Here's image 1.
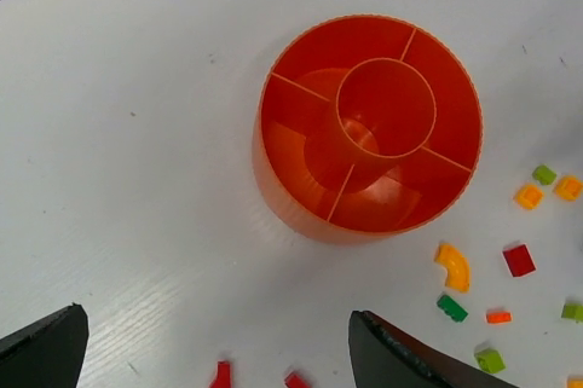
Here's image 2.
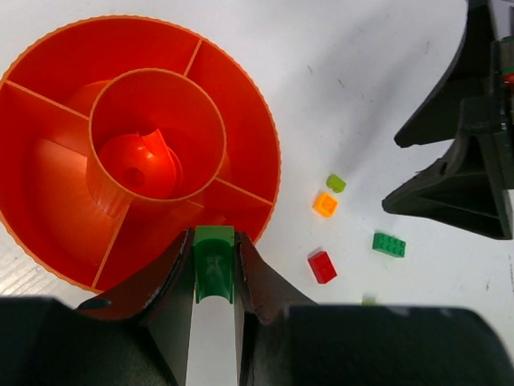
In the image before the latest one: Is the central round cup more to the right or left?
right
